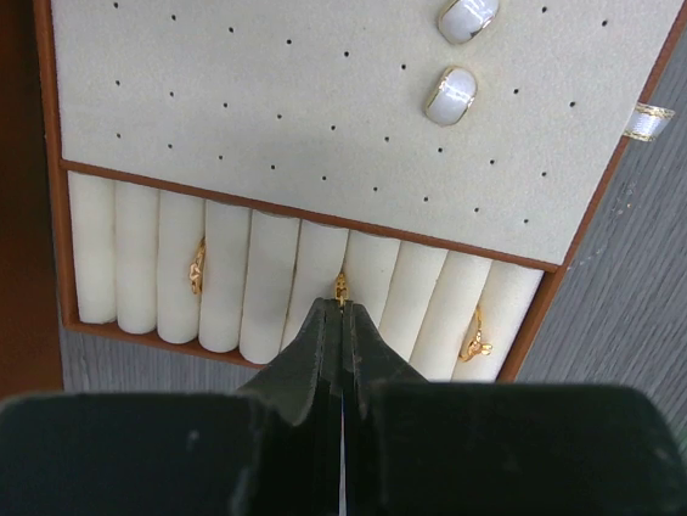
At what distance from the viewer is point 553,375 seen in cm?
18.8

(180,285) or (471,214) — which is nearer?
(471,214)

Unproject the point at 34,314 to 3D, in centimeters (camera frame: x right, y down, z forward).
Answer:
(-11.2, 2.1, 17.4)

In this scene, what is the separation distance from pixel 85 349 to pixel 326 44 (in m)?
0.161

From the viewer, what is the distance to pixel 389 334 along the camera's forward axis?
15.9cm

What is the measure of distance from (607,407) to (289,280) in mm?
124

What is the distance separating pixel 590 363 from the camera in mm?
184

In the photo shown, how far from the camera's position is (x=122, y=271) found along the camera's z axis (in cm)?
15.6

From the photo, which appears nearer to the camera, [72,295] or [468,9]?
[468,9]

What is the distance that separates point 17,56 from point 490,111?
13.2cm

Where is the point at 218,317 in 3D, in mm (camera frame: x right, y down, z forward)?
(-42, 20, 161)

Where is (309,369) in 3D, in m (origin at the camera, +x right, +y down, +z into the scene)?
(-0.006, 0.021, 0.089)

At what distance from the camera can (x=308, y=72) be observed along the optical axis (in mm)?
120

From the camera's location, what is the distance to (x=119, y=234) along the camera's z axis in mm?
150

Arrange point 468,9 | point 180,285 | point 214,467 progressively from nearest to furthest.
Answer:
point 214,467 → point 468,9 → point 180,285

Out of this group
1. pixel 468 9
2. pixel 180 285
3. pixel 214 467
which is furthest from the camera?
pixel 180 285

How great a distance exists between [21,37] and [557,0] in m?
0.142

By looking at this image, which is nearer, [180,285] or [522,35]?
[522,35]

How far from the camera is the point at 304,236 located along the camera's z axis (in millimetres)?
144

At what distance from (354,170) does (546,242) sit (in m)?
0.059

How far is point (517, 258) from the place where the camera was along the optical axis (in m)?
0.139

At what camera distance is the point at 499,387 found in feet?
0.116

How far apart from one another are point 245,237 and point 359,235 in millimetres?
35
